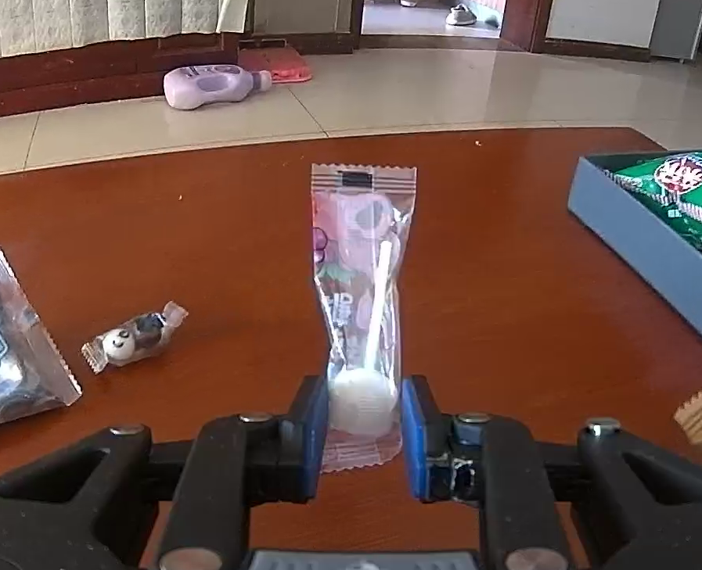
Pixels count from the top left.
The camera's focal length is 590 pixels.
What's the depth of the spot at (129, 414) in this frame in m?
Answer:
Approx. 0.23 meters.
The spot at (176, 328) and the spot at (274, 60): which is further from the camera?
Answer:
The spot at (274, 60).
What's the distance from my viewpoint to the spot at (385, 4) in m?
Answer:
Approx. 3.21 meters.
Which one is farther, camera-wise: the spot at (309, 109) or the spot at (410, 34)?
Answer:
The spot at (410, 34).
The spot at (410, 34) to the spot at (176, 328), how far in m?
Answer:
Approx. 2.70 meters.
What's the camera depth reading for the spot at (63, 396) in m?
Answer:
Approx. 0.22 meters.
